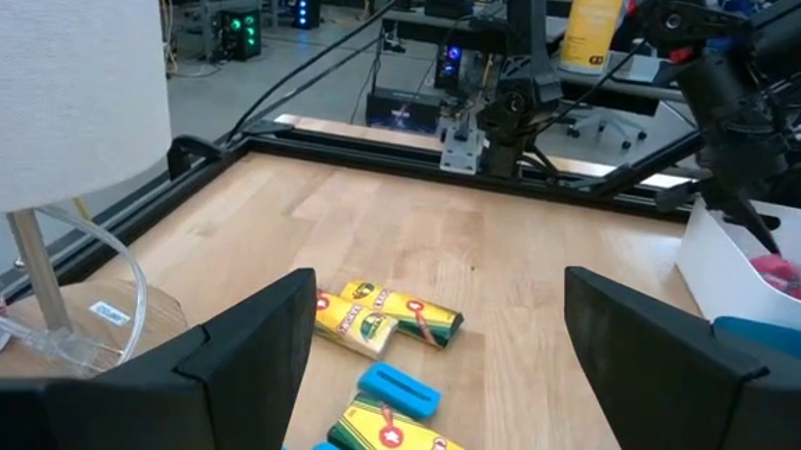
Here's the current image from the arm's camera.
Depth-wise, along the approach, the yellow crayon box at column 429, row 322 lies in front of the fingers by 8.4 inches.
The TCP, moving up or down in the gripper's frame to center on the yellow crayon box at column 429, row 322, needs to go 6.2 inches down.
